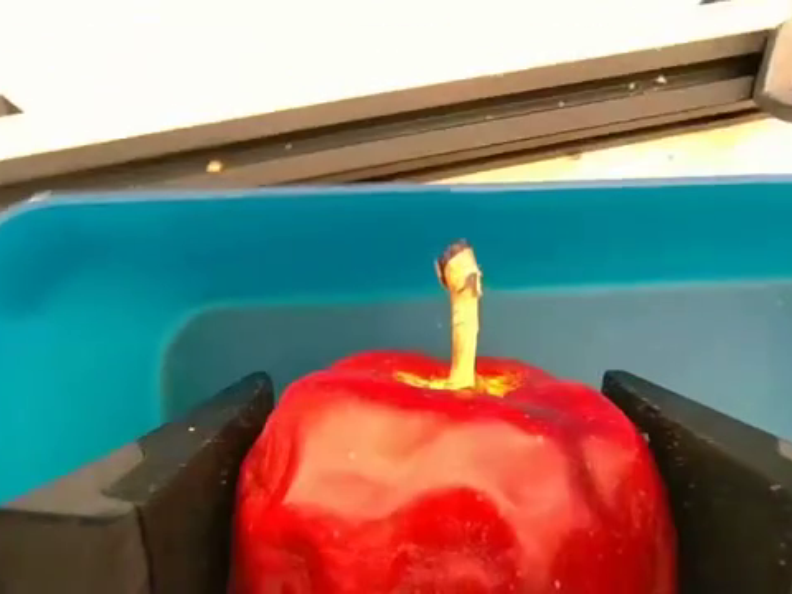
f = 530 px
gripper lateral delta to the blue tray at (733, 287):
9.6 centimeters to the right.
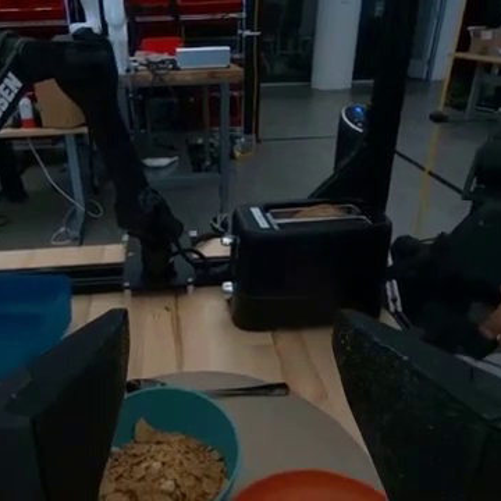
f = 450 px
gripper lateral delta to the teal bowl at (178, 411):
3.3 centimeters to the left.
